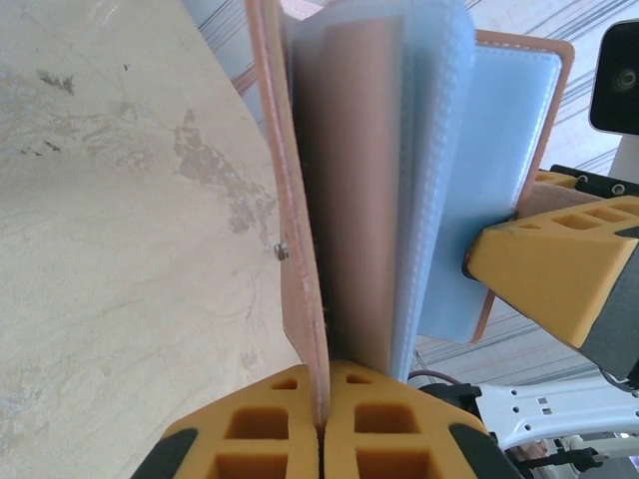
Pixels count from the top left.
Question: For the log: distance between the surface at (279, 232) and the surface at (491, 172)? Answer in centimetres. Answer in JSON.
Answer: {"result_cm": 44.3}

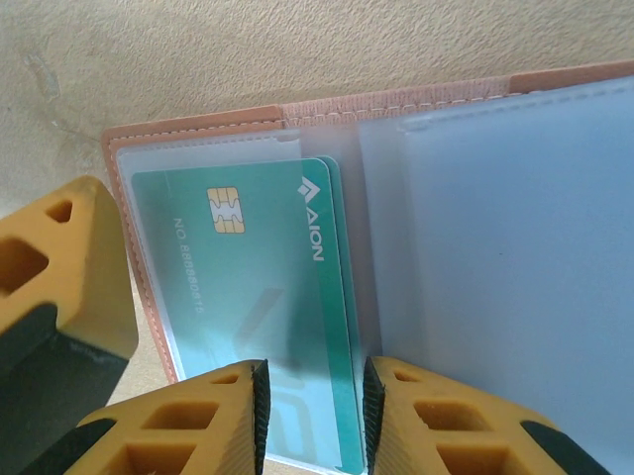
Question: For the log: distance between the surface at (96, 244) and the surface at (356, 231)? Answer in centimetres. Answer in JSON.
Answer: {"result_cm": 5.3}

